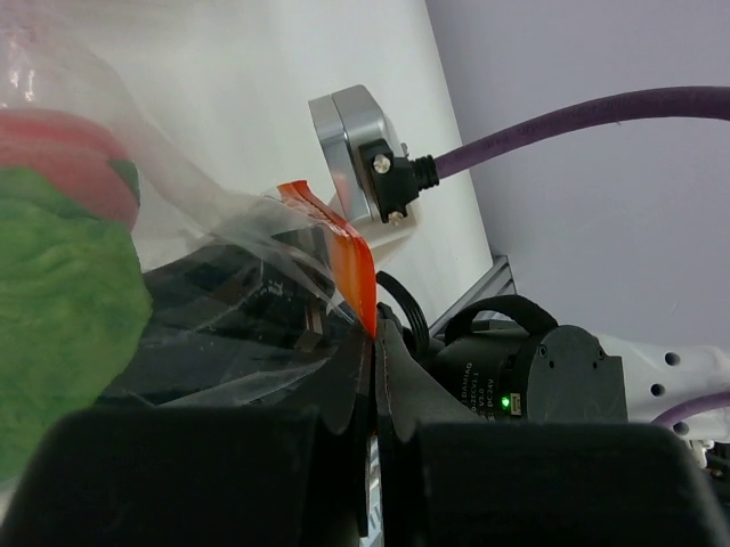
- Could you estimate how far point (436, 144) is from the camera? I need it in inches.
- 24.0 inches
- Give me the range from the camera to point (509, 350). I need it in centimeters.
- 16.5 centimeters
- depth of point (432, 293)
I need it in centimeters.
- 56.8 centimeters
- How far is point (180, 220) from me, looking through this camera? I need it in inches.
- 12.2 inches
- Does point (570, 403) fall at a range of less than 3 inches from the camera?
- no
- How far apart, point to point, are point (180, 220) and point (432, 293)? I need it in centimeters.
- 34.0 centimeters
